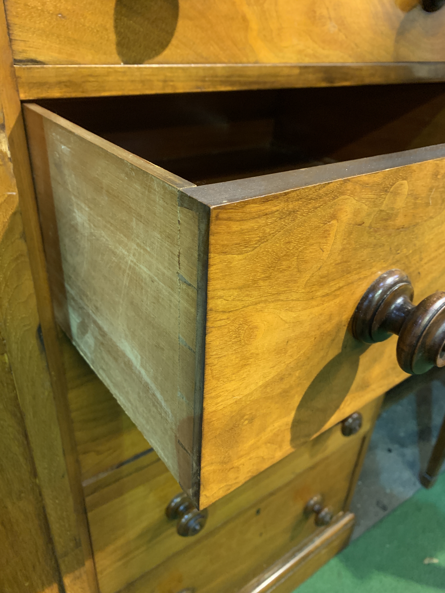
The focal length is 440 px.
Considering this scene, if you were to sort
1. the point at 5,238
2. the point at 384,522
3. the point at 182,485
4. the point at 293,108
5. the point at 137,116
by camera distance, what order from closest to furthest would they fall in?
the point at 182,485
the point at 5,238
the point at 137,116
the point at 293,108
the point at 384,522

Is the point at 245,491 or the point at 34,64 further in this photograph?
the point at 245,491

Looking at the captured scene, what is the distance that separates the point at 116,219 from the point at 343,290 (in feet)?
0.56

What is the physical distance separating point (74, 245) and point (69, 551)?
44 centimetres

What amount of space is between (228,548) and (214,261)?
0.74 metres

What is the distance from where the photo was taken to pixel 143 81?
15.1 inches

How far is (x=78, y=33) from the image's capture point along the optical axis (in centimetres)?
35

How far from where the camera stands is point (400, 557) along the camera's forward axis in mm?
1073

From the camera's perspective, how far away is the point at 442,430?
3.93 feet

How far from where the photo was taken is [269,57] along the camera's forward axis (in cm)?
44

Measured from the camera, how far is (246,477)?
0.35 m

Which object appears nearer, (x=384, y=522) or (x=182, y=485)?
(x=182, y=485)

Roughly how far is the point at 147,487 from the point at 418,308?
18.4 inches

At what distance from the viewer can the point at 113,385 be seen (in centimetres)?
41

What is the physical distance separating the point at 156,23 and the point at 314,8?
0.57 feet

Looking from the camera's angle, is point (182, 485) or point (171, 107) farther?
point (171, 107)

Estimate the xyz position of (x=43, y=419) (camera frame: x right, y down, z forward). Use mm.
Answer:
(-201, 137, 495)

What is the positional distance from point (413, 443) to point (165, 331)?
4.44ft

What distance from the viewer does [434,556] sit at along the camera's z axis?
1.08 metres

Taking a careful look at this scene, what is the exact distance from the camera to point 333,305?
1.06 ft

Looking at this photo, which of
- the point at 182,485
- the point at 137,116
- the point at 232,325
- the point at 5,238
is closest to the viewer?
the point at 232,325

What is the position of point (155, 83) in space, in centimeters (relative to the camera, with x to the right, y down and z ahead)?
(-6, -19, 39)

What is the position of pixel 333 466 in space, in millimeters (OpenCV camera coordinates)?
(226, 347, 906)
